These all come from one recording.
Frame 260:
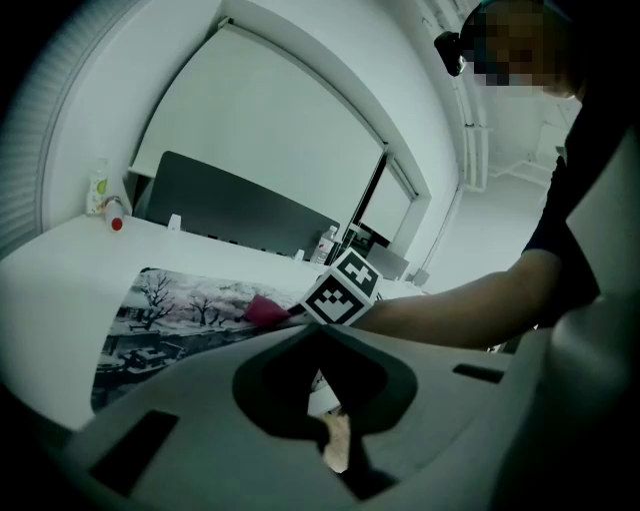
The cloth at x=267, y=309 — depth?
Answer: 0.258 m
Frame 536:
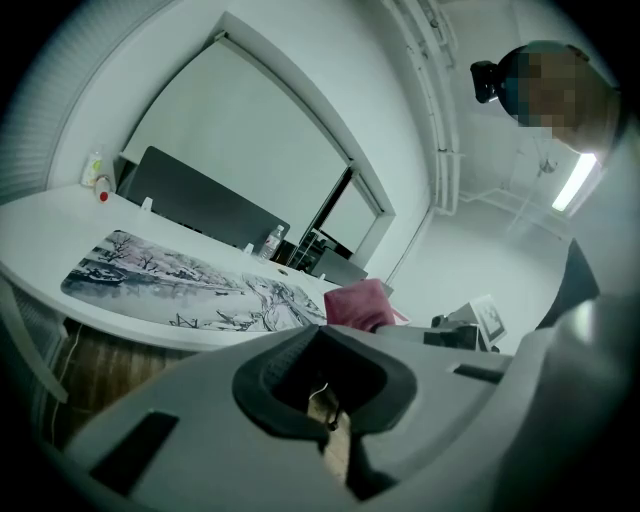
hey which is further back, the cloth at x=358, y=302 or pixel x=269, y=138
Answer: Pixel x=269, y=138
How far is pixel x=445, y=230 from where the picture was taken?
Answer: 2.310 m
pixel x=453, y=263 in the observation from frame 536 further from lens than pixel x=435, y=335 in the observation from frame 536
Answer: Yes
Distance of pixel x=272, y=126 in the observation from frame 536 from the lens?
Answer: 0.723 m
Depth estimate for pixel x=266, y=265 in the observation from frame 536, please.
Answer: 0.813 m
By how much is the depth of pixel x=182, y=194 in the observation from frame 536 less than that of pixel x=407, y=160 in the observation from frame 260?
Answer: 0.571 m
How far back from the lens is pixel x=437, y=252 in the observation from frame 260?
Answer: 2.215 m
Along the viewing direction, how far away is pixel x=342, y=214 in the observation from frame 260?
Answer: 1.033 m
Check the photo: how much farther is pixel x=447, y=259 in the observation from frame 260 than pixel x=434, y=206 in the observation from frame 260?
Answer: 0.543 m
